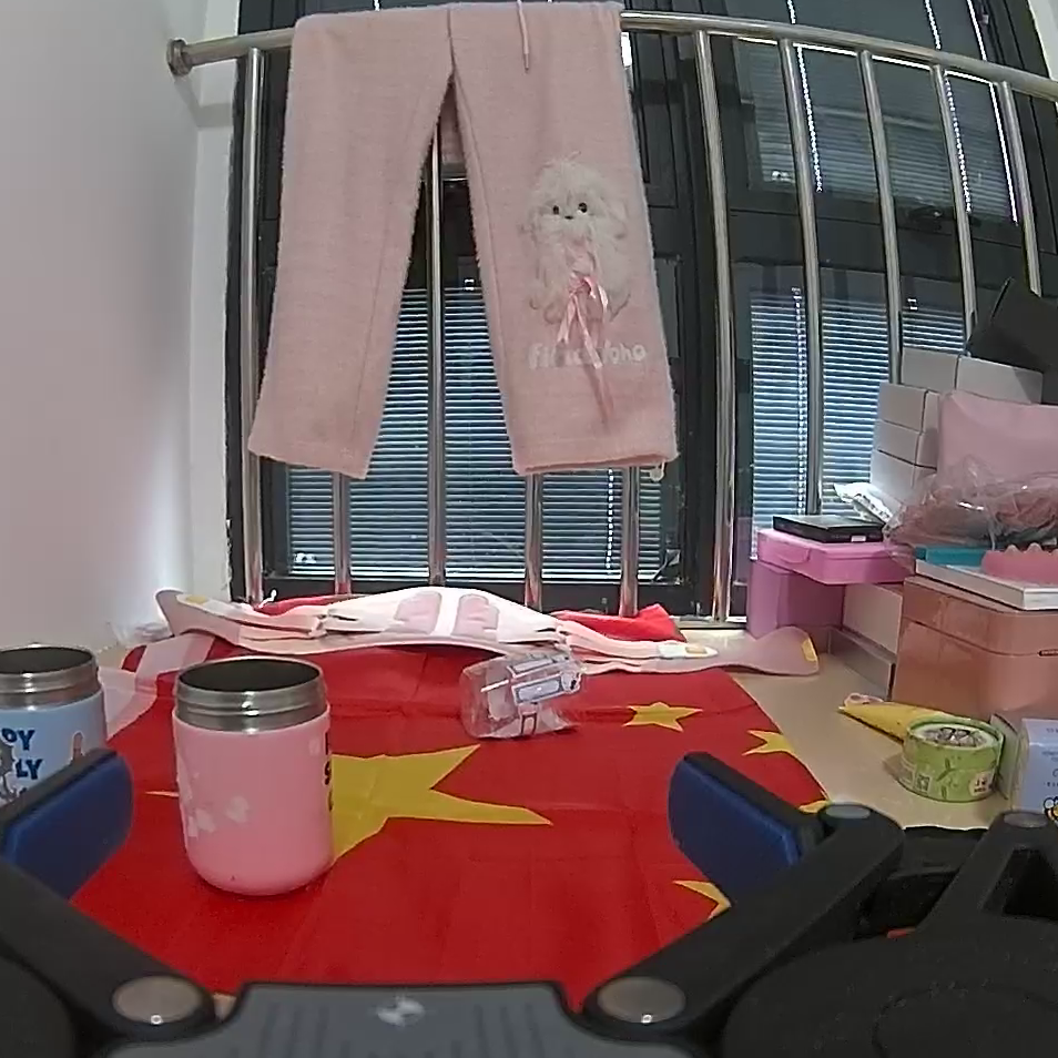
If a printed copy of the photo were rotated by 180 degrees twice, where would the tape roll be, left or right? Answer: right
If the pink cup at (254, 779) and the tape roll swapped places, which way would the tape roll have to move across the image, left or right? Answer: left
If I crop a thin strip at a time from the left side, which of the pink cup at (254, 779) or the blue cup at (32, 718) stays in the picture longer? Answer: the pink cup
